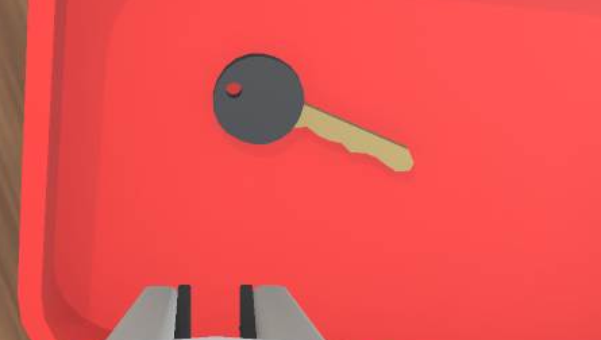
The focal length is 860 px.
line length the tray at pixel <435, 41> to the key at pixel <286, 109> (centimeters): 4.1
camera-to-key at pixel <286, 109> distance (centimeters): 22.0
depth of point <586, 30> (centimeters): 22.4
